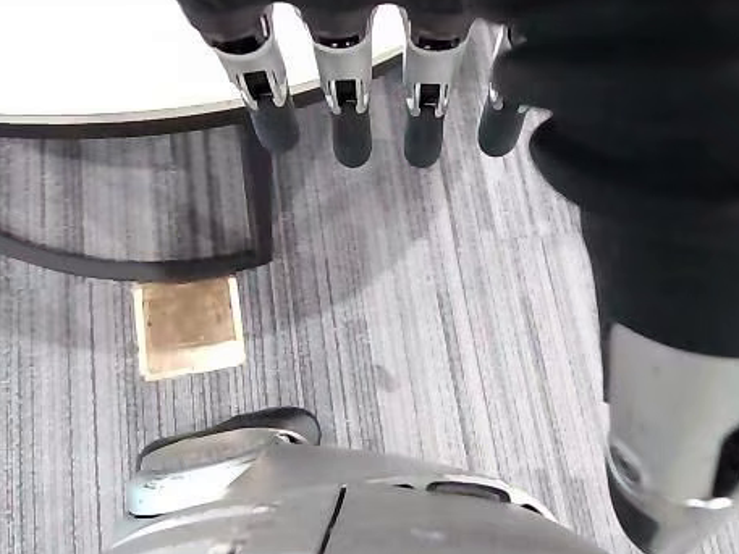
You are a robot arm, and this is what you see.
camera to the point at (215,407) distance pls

The point at (215,407) sits about 0.558 m away.

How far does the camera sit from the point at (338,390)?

It's about 0.575 m away.

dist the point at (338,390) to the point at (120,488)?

Roughly 0.247 m in a straight line.

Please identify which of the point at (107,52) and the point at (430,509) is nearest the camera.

The point at (430,509).

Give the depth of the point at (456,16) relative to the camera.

It's 0.113 m away.

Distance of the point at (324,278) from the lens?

Around 0.599 m.

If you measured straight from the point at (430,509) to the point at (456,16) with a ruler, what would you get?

~0.153 m

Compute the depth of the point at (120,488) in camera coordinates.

Roughly 0.534 m.

